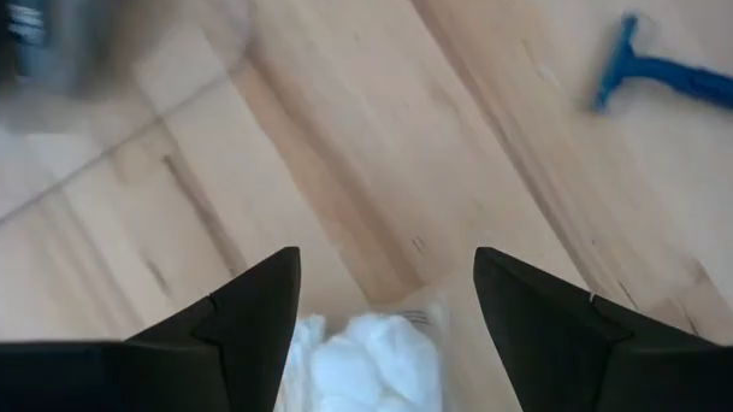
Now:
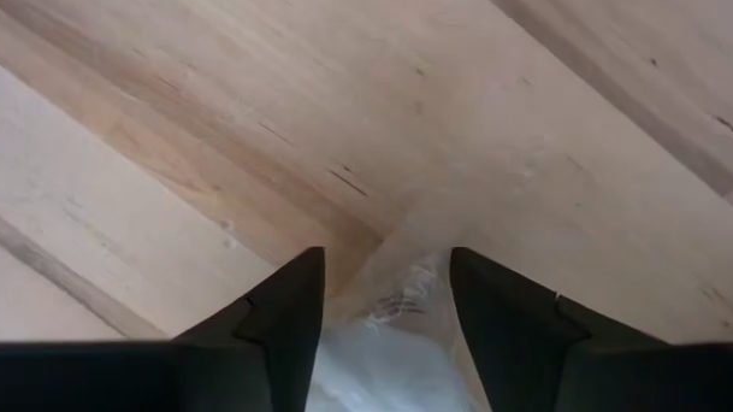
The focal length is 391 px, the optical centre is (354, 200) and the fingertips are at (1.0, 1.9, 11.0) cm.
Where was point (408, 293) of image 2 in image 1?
[427, 310]
